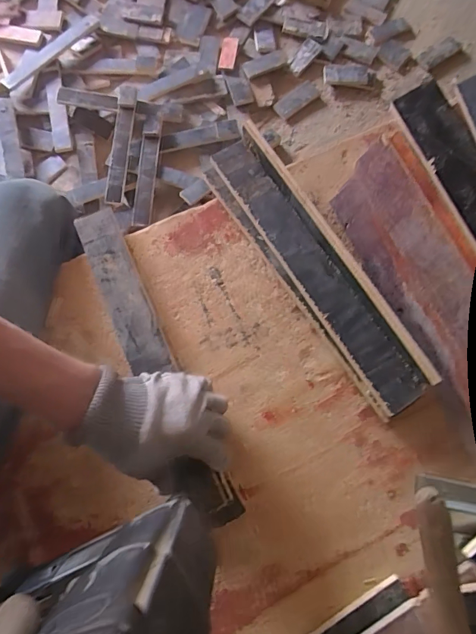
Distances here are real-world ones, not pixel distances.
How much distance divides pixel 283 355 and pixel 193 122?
1.081 m

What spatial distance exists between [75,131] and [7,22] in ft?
1.760

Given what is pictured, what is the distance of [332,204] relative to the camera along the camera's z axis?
500 millimetres

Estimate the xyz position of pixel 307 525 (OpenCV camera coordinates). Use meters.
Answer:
(0.074, 0.222, 0.419)

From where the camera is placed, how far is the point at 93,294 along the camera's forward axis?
0.487 meters

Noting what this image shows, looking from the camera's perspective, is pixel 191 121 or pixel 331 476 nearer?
pixel 331 476

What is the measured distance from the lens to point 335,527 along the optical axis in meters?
0.417

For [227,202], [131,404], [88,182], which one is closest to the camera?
[131,404]

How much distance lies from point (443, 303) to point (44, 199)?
48.4 cm

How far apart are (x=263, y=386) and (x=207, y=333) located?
91 mm

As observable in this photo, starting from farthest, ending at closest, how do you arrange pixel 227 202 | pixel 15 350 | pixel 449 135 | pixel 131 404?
1. pixel 227 202
2. pixel 449 135
3. pixel 131 404
4. pixel 15 350

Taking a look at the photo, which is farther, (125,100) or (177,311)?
(125,100)

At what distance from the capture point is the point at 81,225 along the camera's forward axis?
500 mm

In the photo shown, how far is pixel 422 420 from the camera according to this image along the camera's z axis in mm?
438

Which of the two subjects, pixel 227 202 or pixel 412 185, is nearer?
pixel 412 185

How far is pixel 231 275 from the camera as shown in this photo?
0.489 meters

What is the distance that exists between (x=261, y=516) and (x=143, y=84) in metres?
1.378

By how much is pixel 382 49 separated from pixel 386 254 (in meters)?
1.195

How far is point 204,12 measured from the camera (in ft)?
4.544

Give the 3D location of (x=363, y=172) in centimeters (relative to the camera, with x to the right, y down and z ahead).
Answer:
(14.6, -16.9, 46.0)

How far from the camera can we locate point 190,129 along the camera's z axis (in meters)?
1.272

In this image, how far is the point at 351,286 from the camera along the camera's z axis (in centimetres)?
45.2

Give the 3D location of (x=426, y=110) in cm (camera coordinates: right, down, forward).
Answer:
(19.9, -21.7, 41.6)
